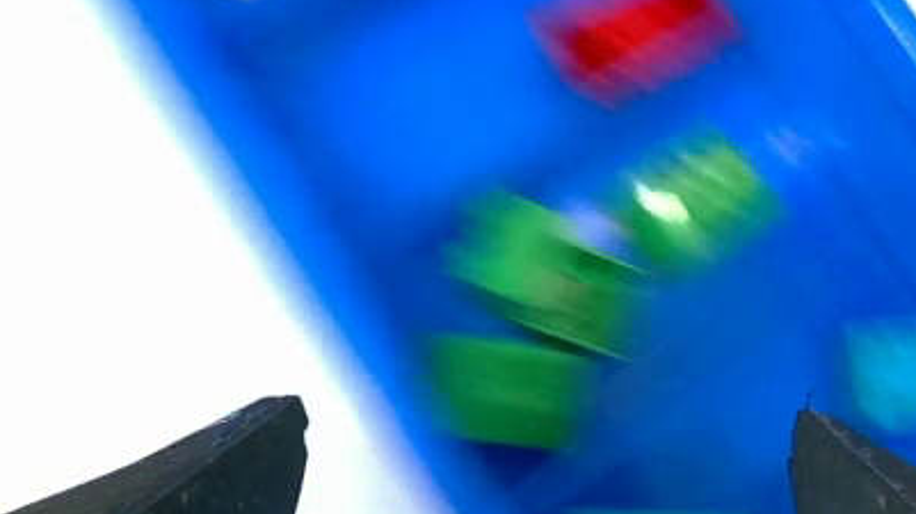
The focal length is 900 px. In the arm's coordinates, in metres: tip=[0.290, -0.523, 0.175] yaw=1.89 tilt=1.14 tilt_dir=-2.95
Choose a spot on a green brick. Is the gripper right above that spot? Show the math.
Green brick: pixel (510, 394)
Where the gripper would land: (472, 464)
Gap right in the image ≈ 0.020 m
Gap up in the image ≈ 0.027 m
Image right, in the arm's axes = (cos(yaw), sin(yaw)) = (cos(1.89), sin(1.89)) = (-0.314, 0.949)
Image up, in the arm's axes = (-sin(yaw), cos(yaw)) = (-0.949, -0.314)
Move = gap right × image right + gap up × image up = 0.020 × (-0.314, 0.949) + 0.027 × (-0.949, -0.314) = (-0.032, 0.011) m
New position = tip + move = (0.290, -0.523) + (-0.032, 0.011) = (0.258, -0.512) m
Length of the move = √((-0.032)² + 0.011²) = 0.034 m
Lined up (within 0.02 m)? 0.034 ≥ 0.02, so no
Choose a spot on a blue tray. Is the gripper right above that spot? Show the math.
Blue tray: pixel (382, 90)
Where the gripper would land: (472, 464)
Gap right in the image ≈ -0.025 m
Gap up in the image ≈ 0.134 m
Image right, in the arm's axes = (cos(yaw), sin(yaw)) = (cos(1.89), sin(1.89)) = (-0.314, 0.949)
Image up, in the arm's axes = (-sin(yaw), cos(yaw)) = (-0.949, -0.314)
Move = gap right × image right + gap up × image up = -0.025 × (-0.314, 0.949) + 0.134 × (-0.949, -0.314) = (-0.119, -0.066) m
New position = tip + move = (0.290, -0.523) + (-0.119, -0.066) = (0.171, -0.589) m
Length of the move = √((-0.119)² + (-0.066)²) = 0.136 m
Lined up (within 0.02 m)? 0.136 ≥ 0.02, so no
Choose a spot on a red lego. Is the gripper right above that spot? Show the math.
Red lego: pixel (636, 28)
Where the gripper would land: (472, 464)
Gap right in the image ≈ 0.059 m
Gap up in the image ≈ 0.157 m
Image right, in the arm's axes = (cos(yaw), sin(yaw)) = (cos(1.89), sin(1.89)) = (-0.314, 0.949)
Image up, in the arm's axes = (-sin(yaw), cos(yaw)) = (-0.949, -0.314)
Move = gap right × image right + gap up × image up = 0.059 × (-0.314, 0.949) + 0.157 × (-0.949, -0.314) = (-0.168, 0.007) m
New position = tip + move = (0.290, -0.523) + (-0.168, 0.007) = (0.122, -0.516) m
Length of the move = √((-0.168)² + 0.007²) = 0.168 m
Lined up (within 0.02 m)? 0.168 ≥ 0.02, so no
